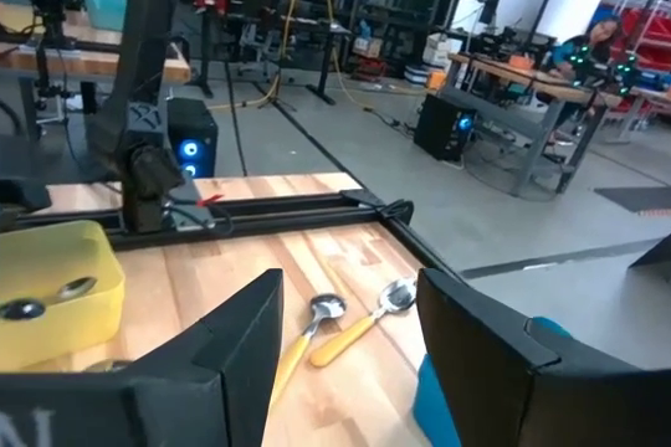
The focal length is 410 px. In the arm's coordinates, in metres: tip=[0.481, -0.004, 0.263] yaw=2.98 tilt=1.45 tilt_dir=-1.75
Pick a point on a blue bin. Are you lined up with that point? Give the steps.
Blue bin: pixel (430, 407)
Where the gripper would land if lowered straight down: below the image
Gap right in the image: about 0.117 m
Gap up in the image: about 0.146 m
Image right, in the arm's axes = (cos(yaw), sin(yaw)) = (cos(2.98), sin(2.98)) = (-0.987, 0.161)
Image up, in the arm's axes = (-sin(yaw), cos(yaw)) = (-0.161, -0.987)
Move = gap right * image right + gap up * image up = 0.117 * (-0.987, 0.161) + 0.146 * (-0.161, -0.987) = (-0.139, -0.125) m
New position = tip + move = (0.481, -0.004) + (-0.139, -0.125) = (0.342, -0.129) m
Distance to move = sqrt((-0.139)^2 + (-0.125)^2) = 0.187 m
Lined up (within 0.02 m)? 0.187 >= 0.02, so no
